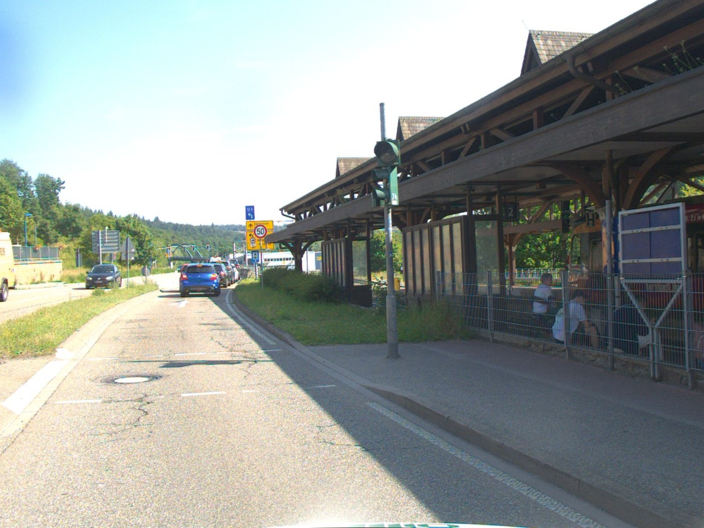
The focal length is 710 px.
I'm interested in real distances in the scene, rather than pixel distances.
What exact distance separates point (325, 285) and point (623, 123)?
1514 centimetres

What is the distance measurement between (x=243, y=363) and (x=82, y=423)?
4083 mm

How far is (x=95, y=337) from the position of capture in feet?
50.2

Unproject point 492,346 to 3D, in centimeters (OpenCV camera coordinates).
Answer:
(239, 133, 1207)

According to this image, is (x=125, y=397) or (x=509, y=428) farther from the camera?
(x=125, y=397)

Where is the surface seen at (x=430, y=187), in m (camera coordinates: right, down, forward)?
(1.66, -1.54, 14.99)

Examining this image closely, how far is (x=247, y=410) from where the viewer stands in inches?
295

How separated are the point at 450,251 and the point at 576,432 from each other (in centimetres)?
954

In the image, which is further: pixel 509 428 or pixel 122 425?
pixel 122 425

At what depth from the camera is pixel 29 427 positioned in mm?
6980

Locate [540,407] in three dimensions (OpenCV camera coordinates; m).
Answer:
(1.85, 1.34, 6.96)

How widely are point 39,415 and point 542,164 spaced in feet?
27.2

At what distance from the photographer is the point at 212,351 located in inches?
494

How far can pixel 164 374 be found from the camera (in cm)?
1017

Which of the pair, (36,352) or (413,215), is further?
(413,215)

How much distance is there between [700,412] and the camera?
675 cm

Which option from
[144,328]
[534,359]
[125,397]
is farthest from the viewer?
[144,328]

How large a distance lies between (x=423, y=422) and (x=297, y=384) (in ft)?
8.90

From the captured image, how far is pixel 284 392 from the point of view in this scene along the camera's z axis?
849 cm

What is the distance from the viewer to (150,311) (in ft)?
76.5

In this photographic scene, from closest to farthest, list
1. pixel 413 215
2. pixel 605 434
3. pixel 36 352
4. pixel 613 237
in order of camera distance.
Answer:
pixel 605 434
pixel 613 237
pixel 36 352
pixel 413 215

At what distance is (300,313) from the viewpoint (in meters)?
18.3

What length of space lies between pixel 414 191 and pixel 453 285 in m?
2.34
